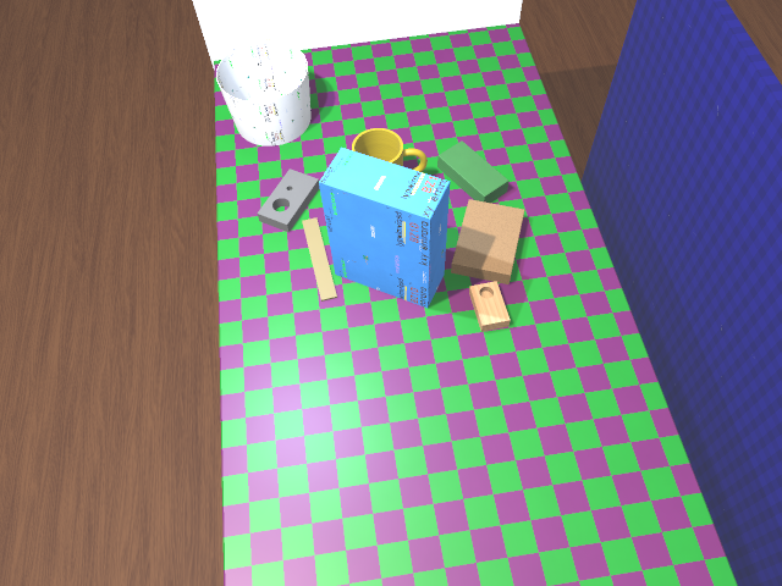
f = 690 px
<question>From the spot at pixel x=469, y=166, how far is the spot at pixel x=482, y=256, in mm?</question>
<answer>156mm</answer>
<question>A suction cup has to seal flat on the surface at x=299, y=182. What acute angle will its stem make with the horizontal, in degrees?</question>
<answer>90°</answer>
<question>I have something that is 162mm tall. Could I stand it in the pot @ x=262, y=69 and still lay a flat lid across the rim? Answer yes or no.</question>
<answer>no</answer>
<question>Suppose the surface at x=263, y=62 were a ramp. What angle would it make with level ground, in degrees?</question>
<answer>85°</answer>
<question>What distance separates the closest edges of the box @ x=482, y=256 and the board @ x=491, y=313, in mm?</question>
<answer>8mm</answer>
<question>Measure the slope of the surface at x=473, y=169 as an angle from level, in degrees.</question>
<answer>0°</answer>
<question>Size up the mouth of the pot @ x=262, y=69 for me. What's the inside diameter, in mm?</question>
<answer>132mm</answer>
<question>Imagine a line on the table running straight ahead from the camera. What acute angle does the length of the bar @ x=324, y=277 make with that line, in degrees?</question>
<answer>12°</answer>
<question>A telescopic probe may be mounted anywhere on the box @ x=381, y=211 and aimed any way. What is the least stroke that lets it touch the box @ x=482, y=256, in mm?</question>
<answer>9mm</answer>
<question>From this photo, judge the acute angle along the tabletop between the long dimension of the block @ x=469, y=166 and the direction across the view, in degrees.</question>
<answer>52°</answer>
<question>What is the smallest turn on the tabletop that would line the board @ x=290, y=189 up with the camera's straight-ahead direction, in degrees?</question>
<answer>28°</answer>
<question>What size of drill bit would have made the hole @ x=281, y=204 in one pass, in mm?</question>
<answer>24mm</answer>
